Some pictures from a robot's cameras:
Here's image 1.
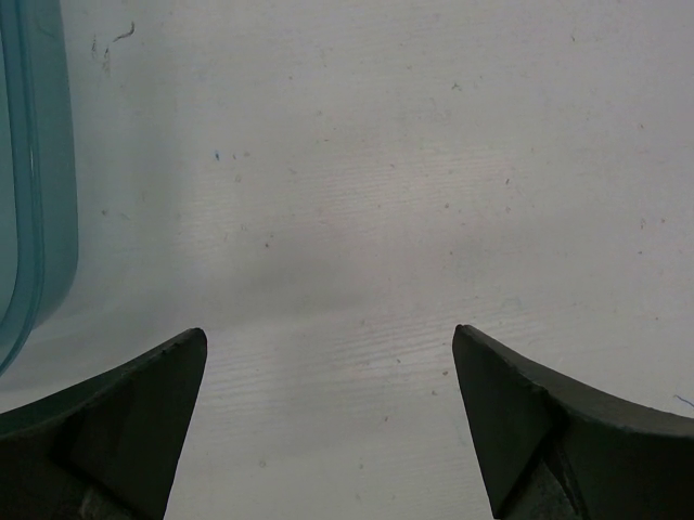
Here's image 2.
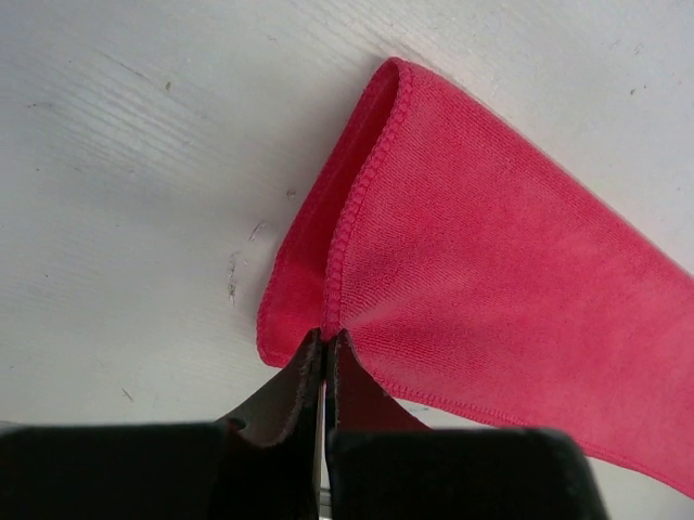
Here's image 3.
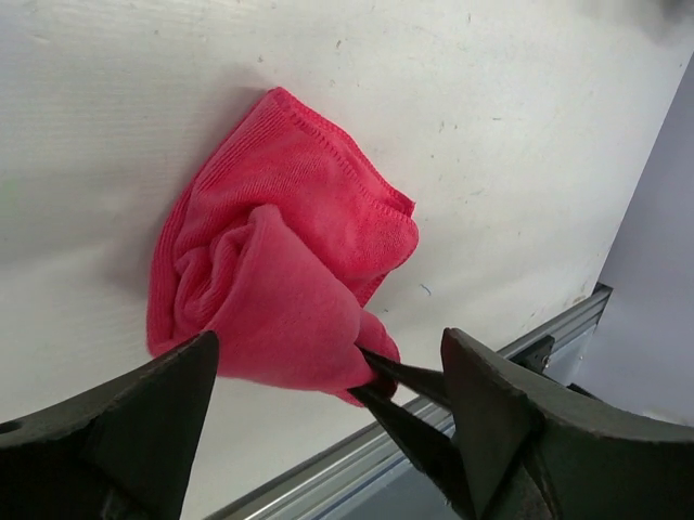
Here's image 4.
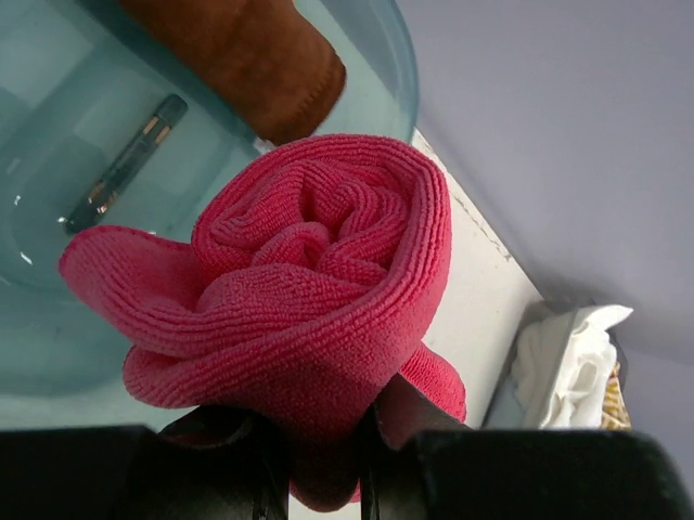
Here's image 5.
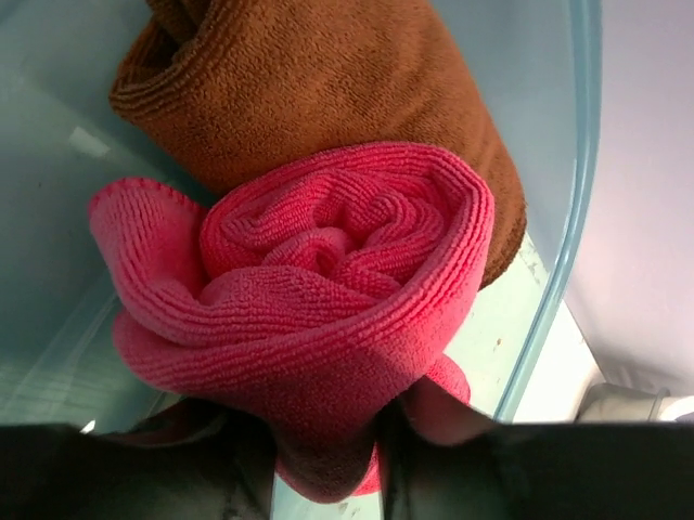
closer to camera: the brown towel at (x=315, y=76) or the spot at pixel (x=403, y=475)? The spot at pixel (x=403, y=475)
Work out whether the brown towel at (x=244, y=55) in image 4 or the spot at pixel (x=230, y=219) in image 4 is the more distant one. The brown towel at (x=244, y=55) in image 4
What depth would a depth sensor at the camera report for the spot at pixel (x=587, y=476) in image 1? 69 millimetres
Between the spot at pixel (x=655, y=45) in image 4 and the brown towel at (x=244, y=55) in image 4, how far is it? 262 millimetres
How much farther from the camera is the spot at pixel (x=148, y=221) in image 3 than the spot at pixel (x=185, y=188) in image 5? 44 millimetres
